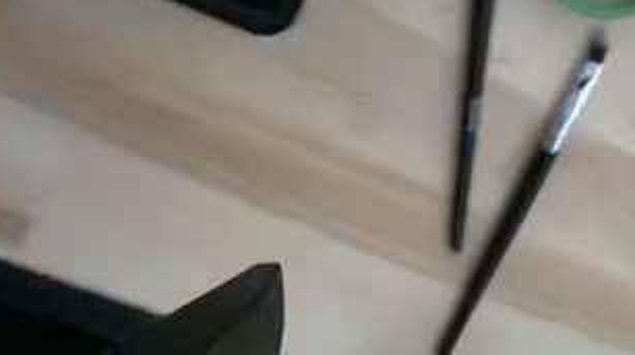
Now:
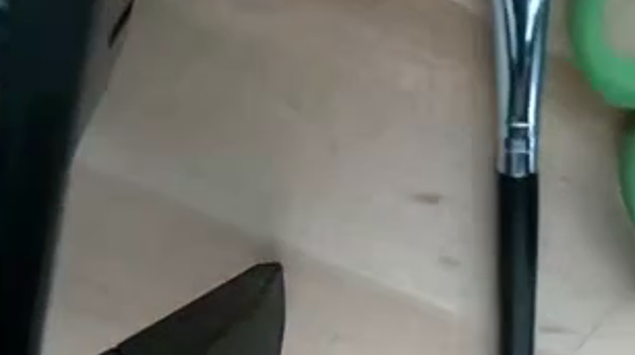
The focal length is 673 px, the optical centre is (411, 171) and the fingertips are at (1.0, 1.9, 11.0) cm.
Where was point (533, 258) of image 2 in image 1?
[492, 7]
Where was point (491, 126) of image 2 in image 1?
out of view
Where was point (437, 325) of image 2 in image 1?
[430, 49]
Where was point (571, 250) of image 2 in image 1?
[514, 5]
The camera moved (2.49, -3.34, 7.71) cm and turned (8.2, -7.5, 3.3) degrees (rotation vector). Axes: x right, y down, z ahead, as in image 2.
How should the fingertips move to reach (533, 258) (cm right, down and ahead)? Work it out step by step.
Same point in image 1: (492, 7)
Lens distortion: small
With the camera's turn undone = (492, 7) rotated by (-8.2, 7.5, -3.3) degrees = (573, 97)
Parallax in y = 97 - 258 = -161 px
Pixels from centre = 97 - 171 = -74 px
Depth = (focal length * move down - pixels from centre * move ahead) / parallax = (673 * (-3.34) - (-74) * 7.71) / (-161) = (-2247.82 - (-570.54)) / (-161) = -1677.28 / (-161) = 10.4 cm
Right of the camera = (x - centre x) * depth / focal length = (533 - 411) * 10.4 / 673 = 1.9 cm
Down from the camera = (y - centre y) * depth / focal length = (258 - 171) * 10.4 / 673 = 1.3 cm
Offset = (right, down, depth) - fingertips = (1.9, 1.3, 10.4) - (1.0, 1.9, 11.0) = (0.9, -0.6, -0.6) cm
Between the fingers? yes
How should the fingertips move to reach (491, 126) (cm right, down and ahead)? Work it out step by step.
Same point in image 1: out of view, so can't triangulate
Depth: about 9.5 cm
Right of the camera = (x - centre x) * depth / focal length = (491 - 411) * 9.5 / 673 = 1.1 cm
Down from the camera = (y - centre y) * depth / focal length = (126 - 171) * 9.5 / 673 = -0.6 cm
Offset = (right, down, depth) - fingertips = (1.1, -0.6, 9.5) - (1.0, 1.9, 11.0) = (0.1, -2.5, -1.5) cm
Between the fingers? no
